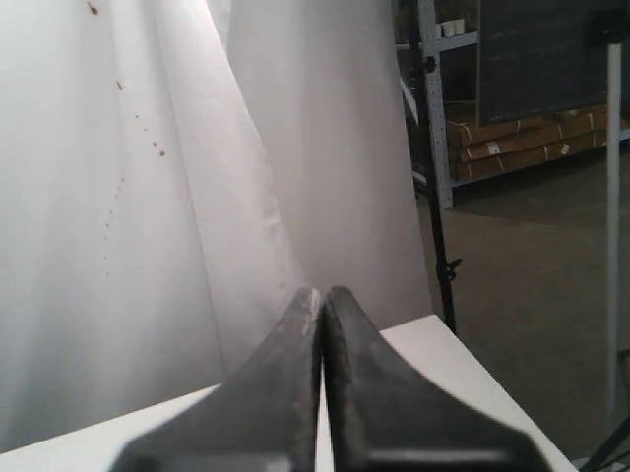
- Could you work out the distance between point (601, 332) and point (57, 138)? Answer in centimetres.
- Estimated: 203.1 centimetres.
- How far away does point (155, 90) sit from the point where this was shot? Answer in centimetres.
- 76.6 centimetres or so.
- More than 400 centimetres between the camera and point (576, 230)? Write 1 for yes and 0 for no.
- 0
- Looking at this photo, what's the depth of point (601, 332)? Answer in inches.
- Depth: 76.6 inches.
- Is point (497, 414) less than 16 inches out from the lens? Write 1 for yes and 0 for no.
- 0
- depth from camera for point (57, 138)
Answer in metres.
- The depth is 0.763 metres.
